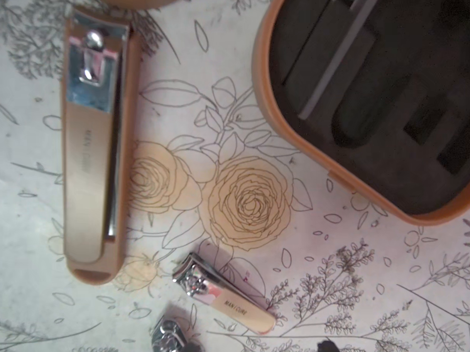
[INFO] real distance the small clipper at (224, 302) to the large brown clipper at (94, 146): 75 mm
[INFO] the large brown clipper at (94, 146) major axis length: 88 mm
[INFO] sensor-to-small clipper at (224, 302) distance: 115 mm
